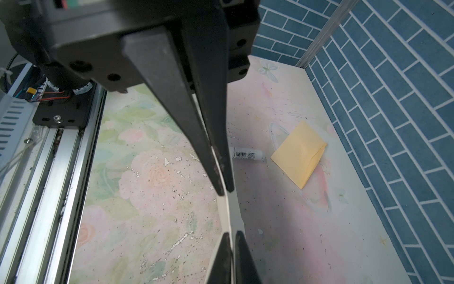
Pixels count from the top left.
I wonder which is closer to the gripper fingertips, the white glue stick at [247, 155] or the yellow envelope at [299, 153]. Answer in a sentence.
The fingertips lie closer to one of the white glue stick at [247, 155] and the yellow envelope at [299, 153]: the white glue stick.
